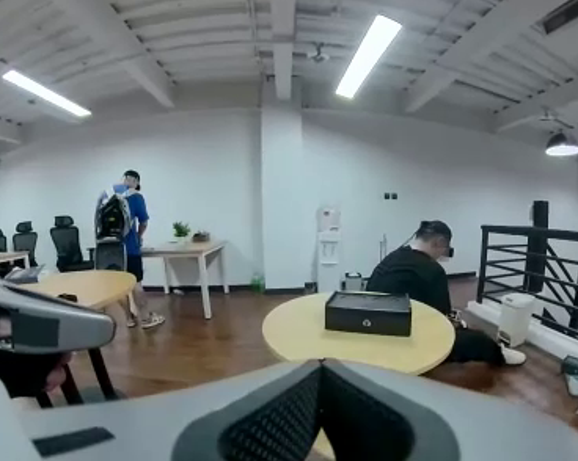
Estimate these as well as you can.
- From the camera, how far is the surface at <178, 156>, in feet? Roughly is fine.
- Around 11 feet.
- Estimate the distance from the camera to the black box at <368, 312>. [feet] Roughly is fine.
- Around 2 feet.
